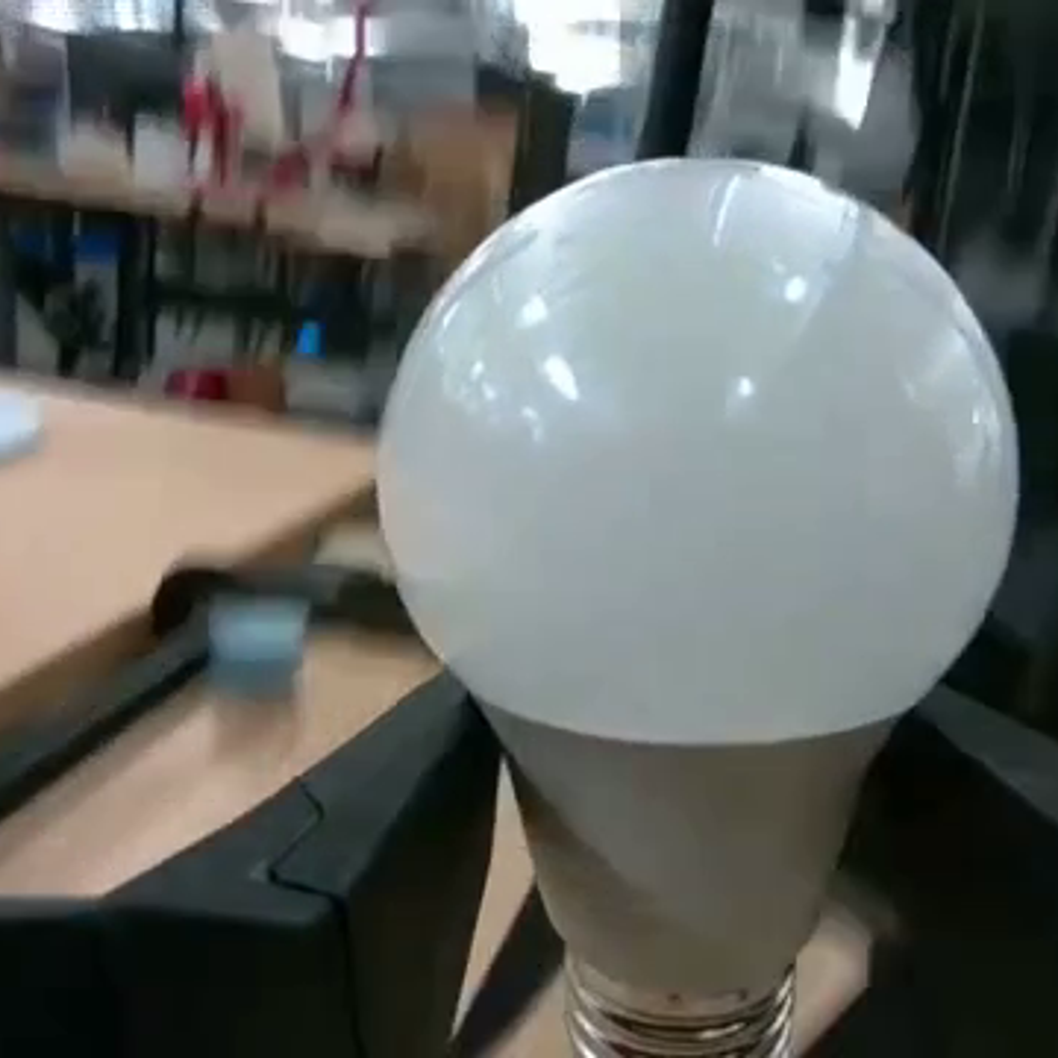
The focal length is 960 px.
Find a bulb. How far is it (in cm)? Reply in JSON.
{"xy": [697, 456], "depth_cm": 7.0}
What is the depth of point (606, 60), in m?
3.422
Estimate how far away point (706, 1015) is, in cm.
9.6
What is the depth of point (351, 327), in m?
3.120
